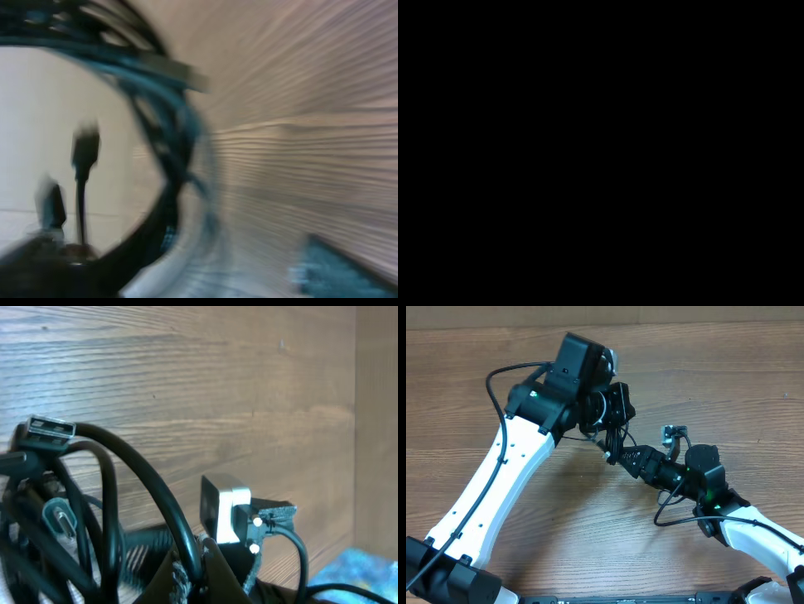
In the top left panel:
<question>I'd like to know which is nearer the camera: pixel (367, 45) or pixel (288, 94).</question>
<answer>Looks like pixel (367, 45).</answer>
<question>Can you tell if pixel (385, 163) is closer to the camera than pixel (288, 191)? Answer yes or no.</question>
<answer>Yes</answer>
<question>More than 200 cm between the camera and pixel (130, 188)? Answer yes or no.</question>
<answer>No</answer>
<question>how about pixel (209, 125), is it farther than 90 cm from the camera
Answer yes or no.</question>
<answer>No</answer>
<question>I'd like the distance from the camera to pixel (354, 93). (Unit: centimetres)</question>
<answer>20.7 cm from the camera.</answer>
